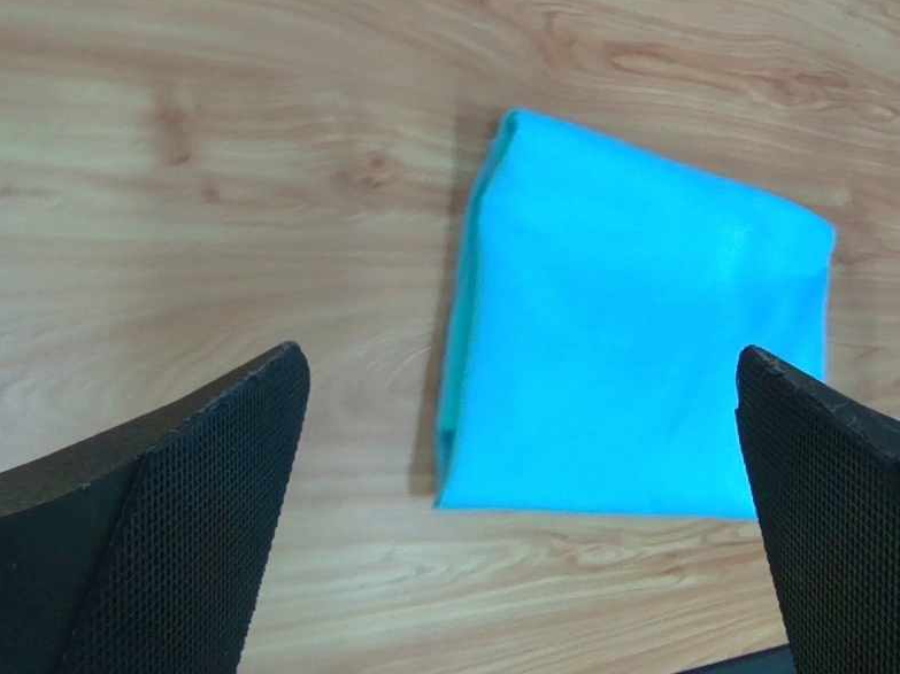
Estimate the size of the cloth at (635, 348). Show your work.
True size ~ 19.1 cm
Opposite edges: (616, 512), (659, 156)
Apparent size = sqrt((659 - 616)**2 + (512 - 156)**2) = 359 px
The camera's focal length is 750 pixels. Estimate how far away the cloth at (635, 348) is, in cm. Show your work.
Depth = focal length * true size / apparent size = 750 * 19.1 / 359 = 39.9 cm
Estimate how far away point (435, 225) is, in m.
0.38
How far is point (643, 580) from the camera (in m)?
0.42
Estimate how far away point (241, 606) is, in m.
0.12
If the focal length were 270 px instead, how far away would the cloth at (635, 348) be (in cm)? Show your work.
Depth = focal length * true size / apparent size = 270 * 19.1 / 359 = 14.4 cm
